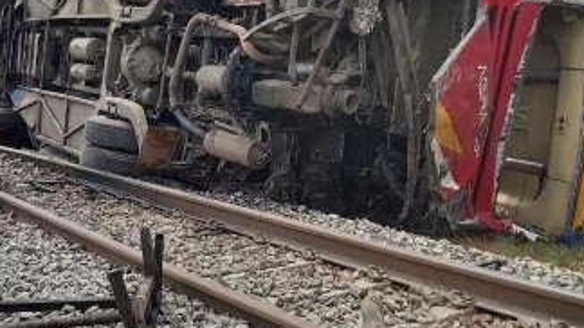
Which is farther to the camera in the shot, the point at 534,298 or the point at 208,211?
the point at 208,211

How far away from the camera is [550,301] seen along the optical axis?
4.40m

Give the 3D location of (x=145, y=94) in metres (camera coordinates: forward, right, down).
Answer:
(9.16, -1.56, -0.74)

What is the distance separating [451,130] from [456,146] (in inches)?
5.9

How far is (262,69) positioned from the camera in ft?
26.1

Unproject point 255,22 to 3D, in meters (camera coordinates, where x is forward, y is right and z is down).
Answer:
(8.19, -0.35, -1.34)

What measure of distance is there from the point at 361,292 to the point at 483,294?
652 mm

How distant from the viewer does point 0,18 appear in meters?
13.8

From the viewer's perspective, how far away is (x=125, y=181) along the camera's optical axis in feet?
28.2

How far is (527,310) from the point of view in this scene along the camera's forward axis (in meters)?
4.50

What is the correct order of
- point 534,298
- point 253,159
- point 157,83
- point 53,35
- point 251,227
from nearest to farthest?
point 534,298 → point 251,227 → point 253,159 → point 157,83 → point 53,35

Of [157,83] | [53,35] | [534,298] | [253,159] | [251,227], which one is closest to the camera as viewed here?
[534,298]

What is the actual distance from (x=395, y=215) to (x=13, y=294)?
4351mm

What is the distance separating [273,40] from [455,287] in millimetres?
3499

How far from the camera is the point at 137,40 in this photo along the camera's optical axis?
30.7ft

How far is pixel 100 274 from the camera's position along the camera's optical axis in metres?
5.35

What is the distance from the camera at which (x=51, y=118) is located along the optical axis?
1137 centimetres

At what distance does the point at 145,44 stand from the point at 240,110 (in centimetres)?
188

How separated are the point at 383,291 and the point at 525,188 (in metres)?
3.96

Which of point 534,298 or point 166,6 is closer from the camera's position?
point 534,298

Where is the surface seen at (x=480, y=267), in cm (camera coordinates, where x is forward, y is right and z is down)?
(522, 110, 61)

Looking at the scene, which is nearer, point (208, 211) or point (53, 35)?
point (208, 211)

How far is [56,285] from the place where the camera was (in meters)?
5.17
